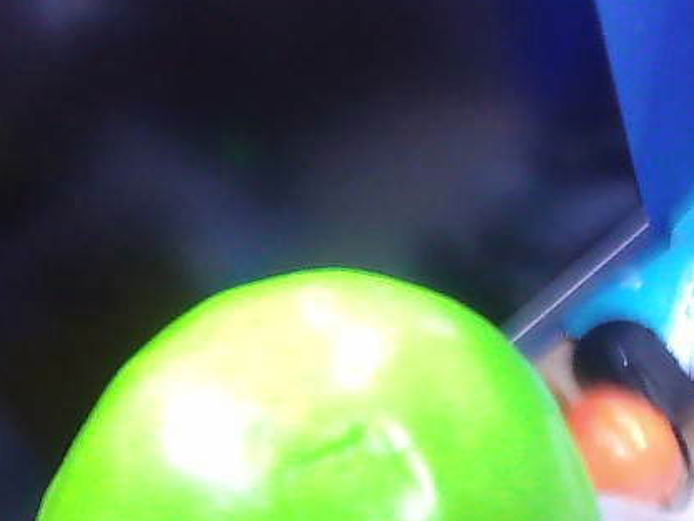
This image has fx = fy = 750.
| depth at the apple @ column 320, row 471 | 71 millimetres |
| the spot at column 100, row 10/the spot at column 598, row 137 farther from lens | the spot at column 598, row 137 |
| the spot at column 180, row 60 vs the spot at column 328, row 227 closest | the spot at column 180, row 60 |
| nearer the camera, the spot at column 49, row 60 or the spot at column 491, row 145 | the spot at column 49, row 60 |
